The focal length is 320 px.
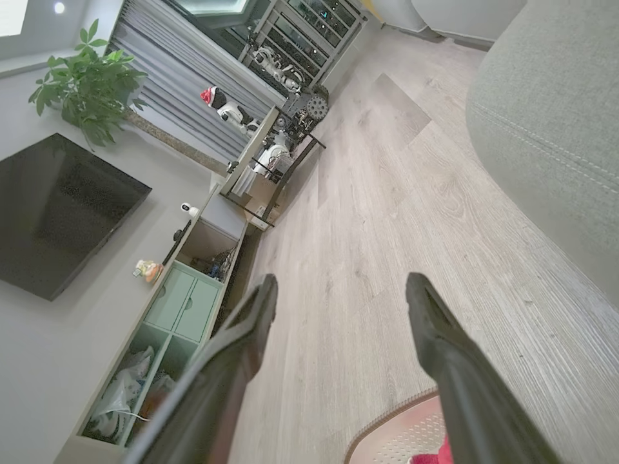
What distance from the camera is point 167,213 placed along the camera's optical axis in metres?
2.719

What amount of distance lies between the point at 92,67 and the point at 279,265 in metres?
2.866

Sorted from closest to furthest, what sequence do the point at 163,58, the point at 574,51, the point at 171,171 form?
the point at 574,51 < the point at 171,171 < the point at 163,58

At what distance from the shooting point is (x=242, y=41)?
3.716 metres

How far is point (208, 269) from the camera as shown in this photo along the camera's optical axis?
2.392 m

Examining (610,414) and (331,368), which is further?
(331,368)

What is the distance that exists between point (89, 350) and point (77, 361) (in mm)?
76

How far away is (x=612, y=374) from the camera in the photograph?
39.0 cm

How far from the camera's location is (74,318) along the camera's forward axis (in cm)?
183.1

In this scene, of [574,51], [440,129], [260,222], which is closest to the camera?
[574,51]

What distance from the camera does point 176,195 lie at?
291.8 centimetres

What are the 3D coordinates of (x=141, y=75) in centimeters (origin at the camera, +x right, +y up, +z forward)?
(-174.2, 163.7, 350.6)

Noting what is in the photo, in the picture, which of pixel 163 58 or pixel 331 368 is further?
pixel 163 58

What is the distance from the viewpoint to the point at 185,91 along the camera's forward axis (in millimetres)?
3681

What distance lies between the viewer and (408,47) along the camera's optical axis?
2.018 m

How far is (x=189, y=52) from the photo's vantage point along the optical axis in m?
3.552

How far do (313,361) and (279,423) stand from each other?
0.216 metres

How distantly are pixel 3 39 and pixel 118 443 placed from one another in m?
3.330

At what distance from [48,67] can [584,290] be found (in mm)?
4222

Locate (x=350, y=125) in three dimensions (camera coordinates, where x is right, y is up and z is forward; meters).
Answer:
(0.286, 0.731, 2.207)

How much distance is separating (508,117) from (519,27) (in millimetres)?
135

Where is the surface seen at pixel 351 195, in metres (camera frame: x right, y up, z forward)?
(0.201, 0.168, 1.506)

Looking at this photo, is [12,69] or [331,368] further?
[12,69]
